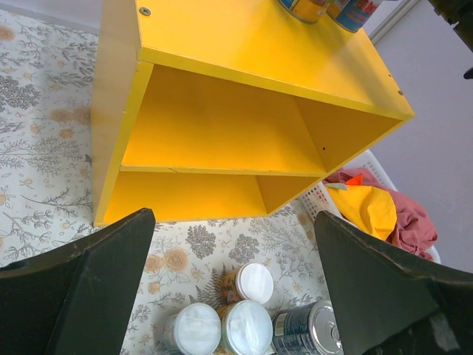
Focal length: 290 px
A tray lid slides in from the camera's right side. Which is hidden last: the tall can seen at column 350, row 14 or the plastic lid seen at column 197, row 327?
[A] the tall can
[B] the plastic lid

B

A robot computes the horizontal offset from the tall can seen at column 350, row 14 to the plastic lid in image pixels, with x increasing rightward. Is that offset negative or positive?
[A] negative
[B] positive

A

